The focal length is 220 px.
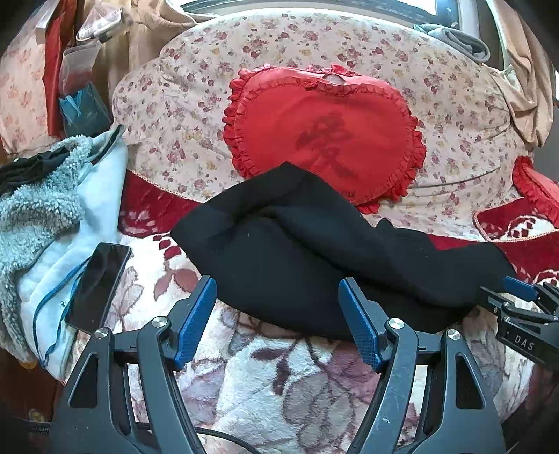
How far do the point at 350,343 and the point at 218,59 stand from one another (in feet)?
2.26

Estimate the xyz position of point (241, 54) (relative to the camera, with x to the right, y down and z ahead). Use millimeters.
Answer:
(-97, -473, 437)

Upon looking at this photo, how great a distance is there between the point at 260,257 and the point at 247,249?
0.02 meters

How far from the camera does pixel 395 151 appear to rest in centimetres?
36.3

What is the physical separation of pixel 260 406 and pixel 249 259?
0.17 m

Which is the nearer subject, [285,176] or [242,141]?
[285,176]

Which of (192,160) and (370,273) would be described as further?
(192,160)

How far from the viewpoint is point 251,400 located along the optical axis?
153 mm

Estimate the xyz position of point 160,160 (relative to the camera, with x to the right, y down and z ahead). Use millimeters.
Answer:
(-314, -184, 500)

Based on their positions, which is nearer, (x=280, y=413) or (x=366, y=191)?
(x=280, y=413)

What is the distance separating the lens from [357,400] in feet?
0.48

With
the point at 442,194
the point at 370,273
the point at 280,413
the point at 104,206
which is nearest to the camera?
the point at 280,413

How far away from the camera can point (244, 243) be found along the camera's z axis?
277mm

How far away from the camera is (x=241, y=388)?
0.528ft

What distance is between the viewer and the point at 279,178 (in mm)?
346

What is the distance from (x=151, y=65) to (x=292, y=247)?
29.80 inches

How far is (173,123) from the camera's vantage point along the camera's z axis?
0.50 m

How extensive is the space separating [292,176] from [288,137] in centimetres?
8.4

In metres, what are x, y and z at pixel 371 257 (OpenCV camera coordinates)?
(0.099, 0.030, 0.209)

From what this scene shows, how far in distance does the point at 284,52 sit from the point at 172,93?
0.34m

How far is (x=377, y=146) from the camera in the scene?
35.9 centimetres

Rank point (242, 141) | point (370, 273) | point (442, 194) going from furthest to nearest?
point (442, 194), point (242, 141), point (370, 273)

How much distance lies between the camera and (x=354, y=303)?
9.2 cm
